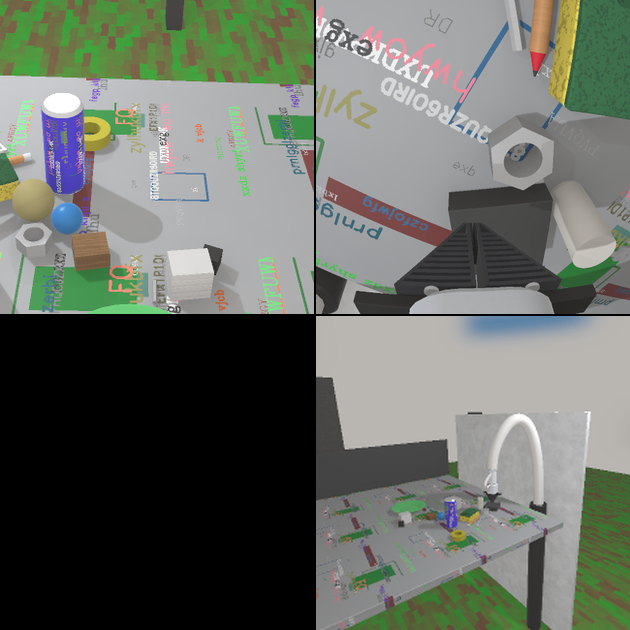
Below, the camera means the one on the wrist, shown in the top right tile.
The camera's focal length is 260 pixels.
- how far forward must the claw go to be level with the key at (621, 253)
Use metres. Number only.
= 0.055
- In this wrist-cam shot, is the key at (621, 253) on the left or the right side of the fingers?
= right
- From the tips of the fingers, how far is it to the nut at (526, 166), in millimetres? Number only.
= 64
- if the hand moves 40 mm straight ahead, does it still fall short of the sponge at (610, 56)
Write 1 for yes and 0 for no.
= 0
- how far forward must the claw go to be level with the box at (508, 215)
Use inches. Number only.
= 1.5
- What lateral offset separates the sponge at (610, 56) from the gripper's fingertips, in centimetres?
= 7.1 to the right
